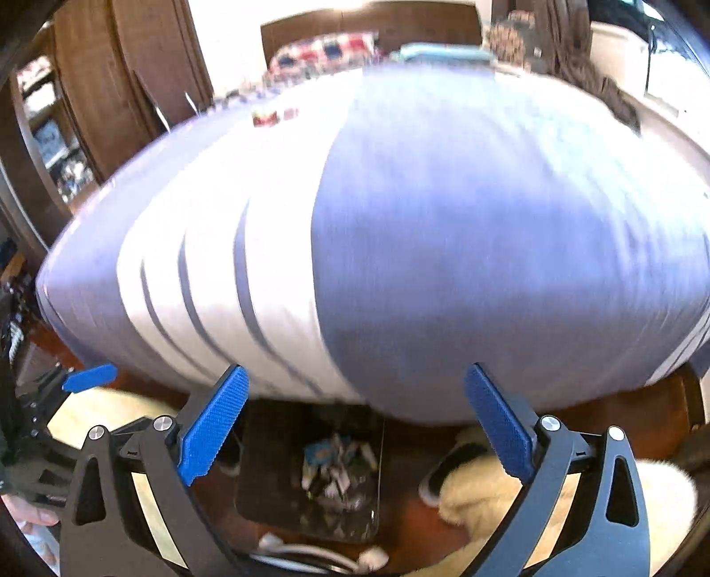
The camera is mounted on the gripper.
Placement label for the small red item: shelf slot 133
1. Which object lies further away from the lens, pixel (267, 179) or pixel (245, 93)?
Pixel (245, 93)
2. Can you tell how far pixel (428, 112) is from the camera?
9.5 inches
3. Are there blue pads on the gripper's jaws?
Yes, there are.
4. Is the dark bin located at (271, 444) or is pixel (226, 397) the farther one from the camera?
The dark bin located at (271, 444)
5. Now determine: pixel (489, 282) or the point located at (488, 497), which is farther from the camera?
The point located at (488, 497)
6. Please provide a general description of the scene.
A large bed with a blue and white cover fills much of the view, with pillows near a dark wooden headboard. Dark wooden cabinets stand to the left, and a dark container holding assorted items sits on the floor in front of the bed. The gripper's jaws, fitted with blue pads, extend into the lower part of the view.
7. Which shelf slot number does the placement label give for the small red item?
The placement label gives shelf slot 133.
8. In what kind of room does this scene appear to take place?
The scene appears to take place in a bedroom.
